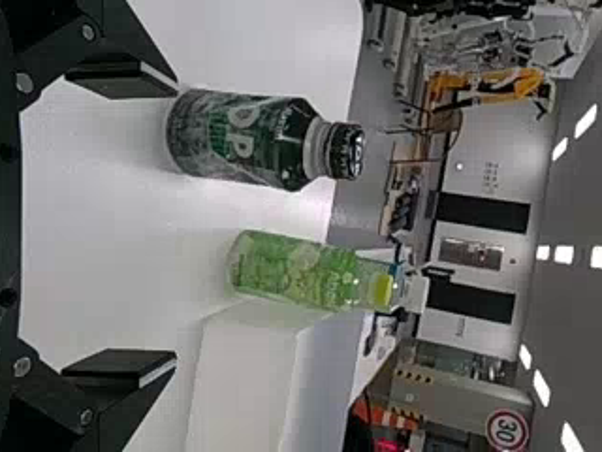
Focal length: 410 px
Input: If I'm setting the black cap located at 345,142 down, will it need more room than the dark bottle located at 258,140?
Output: No.
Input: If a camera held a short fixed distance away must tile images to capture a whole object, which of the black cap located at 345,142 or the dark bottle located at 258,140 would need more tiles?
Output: The dark bottle.
